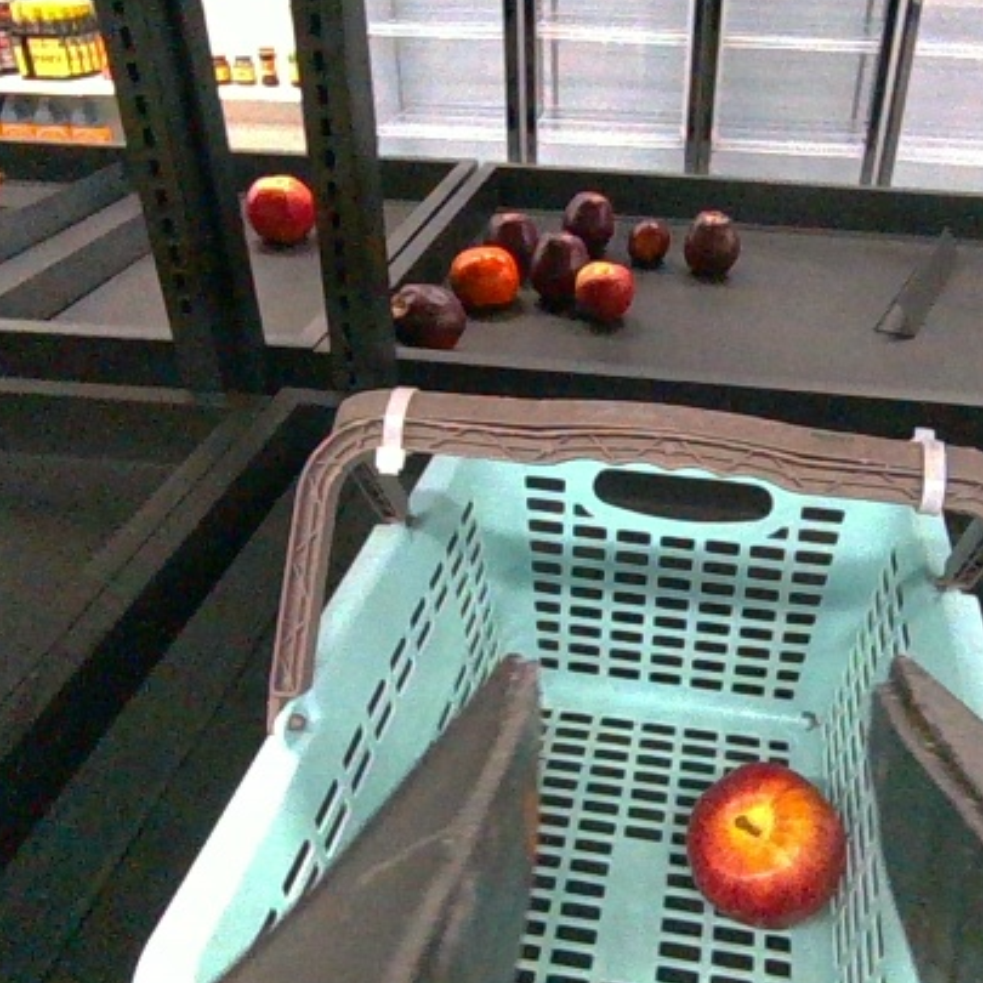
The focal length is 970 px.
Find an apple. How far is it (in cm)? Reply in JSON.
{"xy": [765, 845], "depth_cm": 48.7}
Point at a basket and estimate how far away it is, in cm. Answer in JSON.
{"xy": [639, 591], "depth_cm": 58.7}
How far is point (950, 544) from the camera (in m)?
0.467
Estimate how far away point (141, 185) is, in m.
0.793
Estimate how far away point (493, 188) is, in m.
1.528
